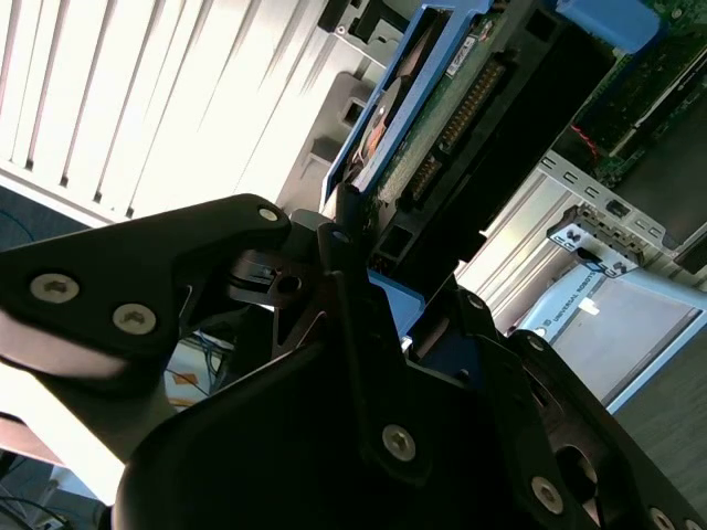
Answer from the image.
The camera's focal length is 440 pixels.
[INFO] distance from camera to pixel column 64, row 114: 0.47 meters
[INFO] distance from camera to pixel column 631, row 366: 0.61 meters
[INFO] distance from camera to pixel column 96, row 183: 0.52 meters
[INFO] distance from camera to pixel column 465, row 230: 0.12 meters
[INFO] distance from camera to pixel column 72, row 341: 0.06 meters
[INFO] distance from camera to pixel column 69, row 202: 0.53 meters
